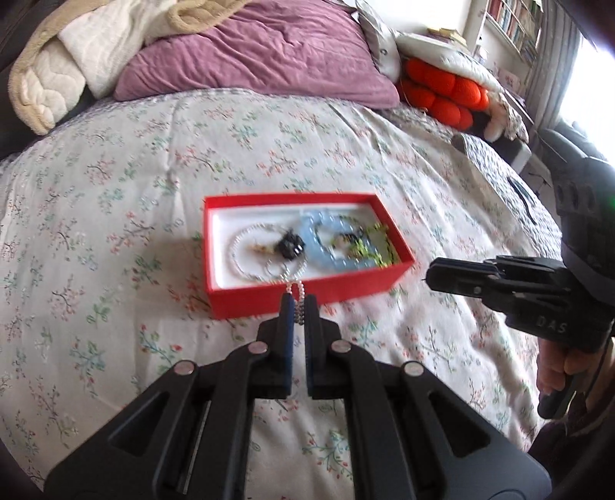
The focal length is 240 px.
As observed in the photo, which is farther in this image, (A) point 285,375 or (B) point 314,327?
(B) point 314,327

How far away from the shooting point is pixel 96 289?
0.163 m

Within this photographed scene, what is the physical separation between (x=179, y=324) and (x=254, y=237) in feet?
0.327

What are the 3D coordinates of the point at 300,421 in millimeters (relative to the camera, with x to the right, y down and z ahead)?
(3, 138, 144)

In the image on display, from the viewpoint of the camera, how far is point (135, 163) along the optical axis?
0.260 meters

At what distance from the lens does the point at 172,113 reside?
31.9cm

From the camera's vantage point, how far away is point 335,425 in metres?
0.145

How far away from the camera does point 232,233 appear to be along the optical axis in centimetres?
20.2

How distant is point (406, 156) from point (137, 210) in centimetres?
45.8

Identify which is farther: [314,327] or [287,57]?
[287,57]

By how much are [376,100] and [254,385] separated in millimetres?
765

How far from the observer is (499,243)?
1.060 feet

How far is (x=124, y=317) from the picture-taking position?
15.6 cm

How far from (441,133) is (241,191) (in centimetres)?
58.8

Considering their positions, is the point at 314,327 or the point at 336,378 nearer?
the point at 336,378

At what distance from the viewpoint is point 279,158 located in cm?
32.7

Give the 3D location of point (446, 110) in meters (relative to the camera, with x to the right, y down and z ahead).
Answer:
(0.553, -0.491, 0.649)
